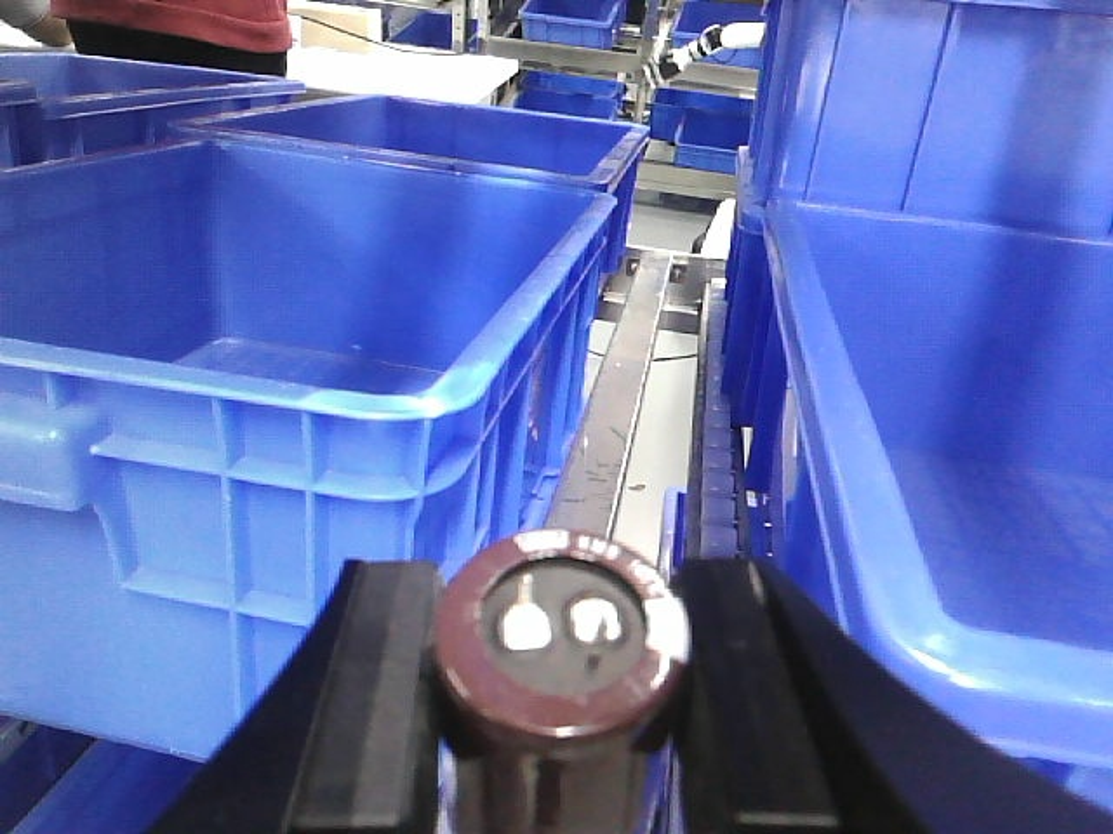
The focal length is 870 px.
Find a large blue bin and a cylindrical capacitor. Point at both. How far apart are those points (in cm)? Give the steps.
Large blue bin: at (960, 108), depth: about 56.4 cm
Cylindrical capacitor: at (562, 633), depth: about 9.2 cm
Offset across the image: about 32.9 cm
Depth offset = 56.4 - 9.2 = 47.2 cm
Distance = sqrt(offset across the image^2 + depth offset^2) = sqrt(32.9^2 + 47.2^2) = 57.5 cm
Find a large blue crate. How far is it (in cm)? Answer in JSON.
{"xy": [230, 435], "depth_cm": 24.7}
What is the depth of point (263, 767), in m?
0.07
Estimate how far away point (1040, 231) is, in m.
0.58
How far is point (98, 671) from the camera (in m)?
0.30
